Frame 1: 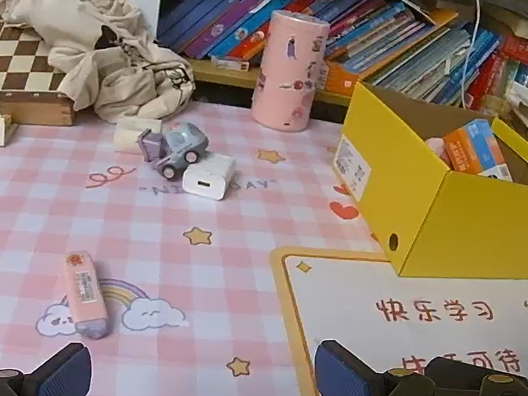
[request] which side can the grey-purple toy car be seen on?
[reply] left
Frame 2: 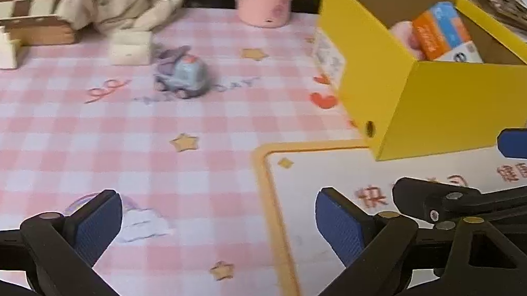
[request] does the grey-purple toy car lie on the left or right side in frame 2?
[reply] left
